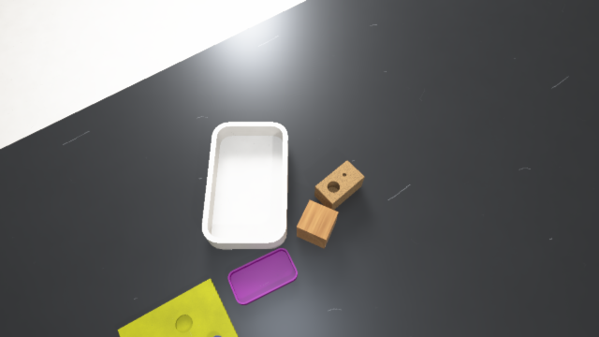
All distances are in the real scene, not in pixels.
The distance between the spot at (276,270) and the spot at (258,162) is 17.1 centimetres.
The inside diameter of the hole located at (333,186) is 1.8 centimetres.
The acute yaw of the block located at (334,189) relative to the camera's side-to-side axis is 41°.
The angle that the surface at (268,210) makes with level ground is 0°.
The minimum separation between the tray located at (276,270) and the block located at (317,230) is 2.7 centimetres.
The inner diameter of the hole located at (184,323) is 2.2 centimetres.
